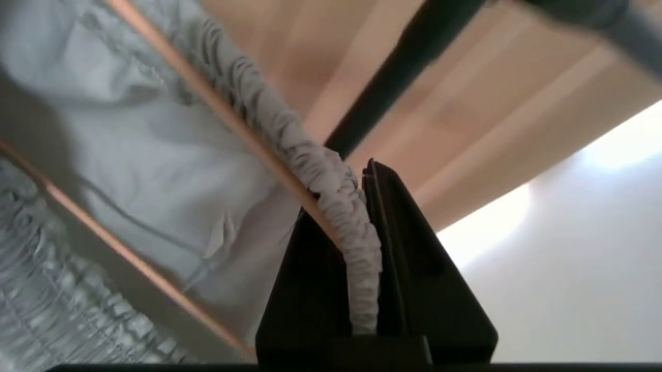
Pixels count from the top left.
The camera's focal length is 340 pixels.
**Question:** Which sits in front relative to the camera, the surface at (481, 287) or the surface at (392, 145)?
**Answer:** surface at (392, 145)

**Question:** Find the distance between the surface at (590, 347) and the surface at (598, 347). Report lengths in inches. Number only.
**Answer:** 0.6

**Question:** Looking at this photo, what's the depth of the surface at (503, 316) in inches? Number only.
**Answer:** 33.7

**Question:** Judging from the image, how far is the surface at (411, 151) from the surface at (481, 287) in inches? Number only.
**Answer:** 17.6

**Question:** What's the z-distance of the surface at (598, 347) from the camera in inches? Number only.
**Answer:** 28.0

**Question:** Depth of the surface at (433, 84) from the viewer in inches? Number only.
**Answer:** 22.8

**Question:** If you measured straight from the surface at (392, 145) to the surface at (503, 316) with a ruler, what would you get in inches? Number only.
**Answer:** 21.4

